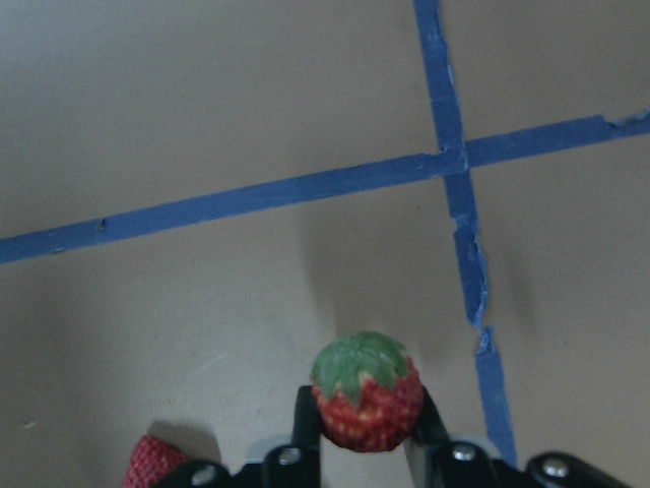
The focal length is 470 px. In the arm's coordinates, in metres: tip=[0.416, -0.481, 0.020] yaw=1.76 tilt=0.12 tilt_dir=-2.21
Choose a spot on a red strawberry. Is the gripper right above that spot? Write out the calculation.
Red strawberry: at (367, 388)
Spot straight below the gripper: (362, 415)
Error right in the picture ≈ 0.003 m
Error up in the picture ≈ 0.019 m
Picture right, in the arm's axes = (cos(yaw), sin(yaw)) = (cos(1.76), sin(1.76)) = (-0.188, 0.982)
Picture up, in the arm's axes = (-sin(yaw), cos(yaw)) = (-0.982, -0.188)
Move = error right · picture right + error up · picture up = 0.003 · (-0.188, 0.982) + 0.019 · (-0.982, -0.188) = (-0.019, -0.001) m
New position = tip + move = (0.416, -0.481) + (-0.019, -0.001) = (0.397, -0.482) m
Distance to move = √((-0.019)² + (-0.001)²) = 0.019 m
Lined up (within 0.02 m)? 0.019 < 0.02, so yes
